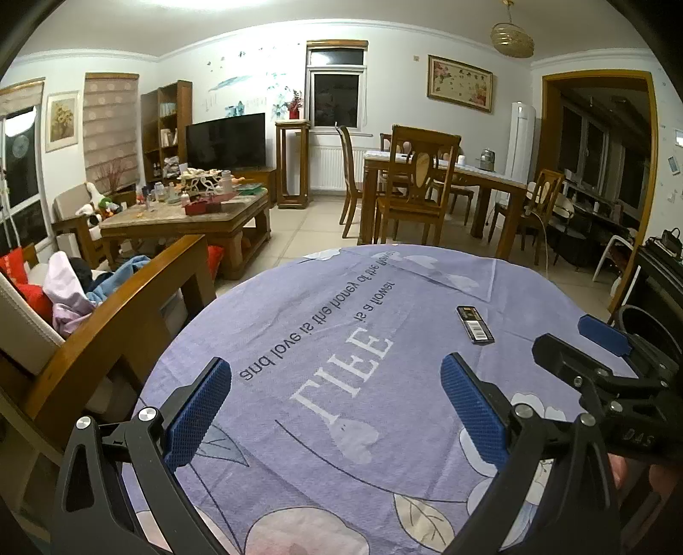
If you stretched a string from the spot at (x=404, y=255) straight to the spot at (x=464, y=128), how long would it be, in m?
Answer:
It's about 3.54 m.
how far the spot at (x=226, y=190) from the spot at (x=516, y=215)
Measure in m.
Answer:
2.34 m or so.
How far does the camera sit from the spot at (x=226, y=190), in m?
Answer:
1.75 m or so.
the depth at the spot at (x=464, y=128), in m?
Answer:
The camera is 2.75 m from the spot at (x=464, y=128).
the depth at the spot at (x=439, y=354), in m?
Answer:
The spot at (x=439, y=354) sits about 0.22 m away.
The spot at (x=439, y=354) and the spot at (x=253, y=260): distance, in m?
Answer:
~1.83 m
Which is closer to where the photo was taken from, the spot at (x=516, y=215) or the spot at (x=186, y=150)?
Answer:
Pretty sure it's the spot at (x=516, y=215).
